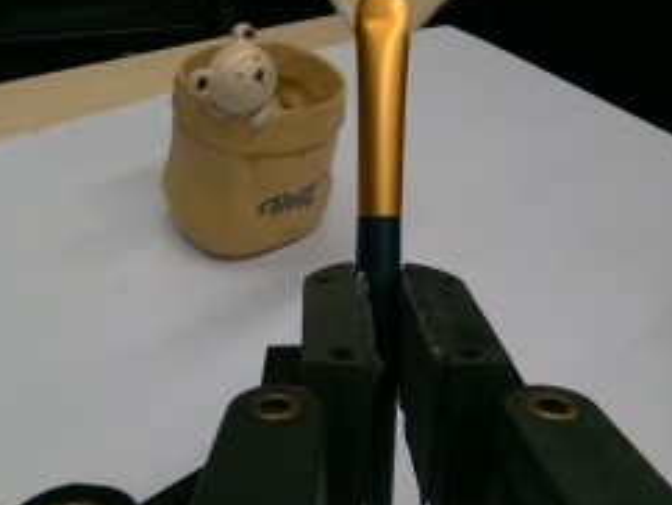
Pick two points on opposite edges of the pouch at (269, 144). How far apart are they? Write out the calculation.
Physical size ≈ 7.2 cm
Edges: (174, 135), (334, 151)
Size in pixels = √((334 - 174)² + (151 - 135)²) = 161 px
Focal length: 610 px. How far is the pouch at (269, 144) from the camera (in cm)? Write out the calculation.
Distance from the camera = focal length · physical size / size in pixels = 610 · 7.2 / 161 = 27.3 cm
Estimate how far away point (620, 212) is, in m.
0.38
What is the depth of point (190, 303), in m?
0.27
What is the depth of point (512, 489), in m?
0.07
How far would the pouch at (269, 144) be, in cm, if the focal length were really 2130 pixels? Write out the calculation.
Distance from the camera = focal length · physical size / size in pixels = 2130 · 7.2 / 161 = 95.3 cm
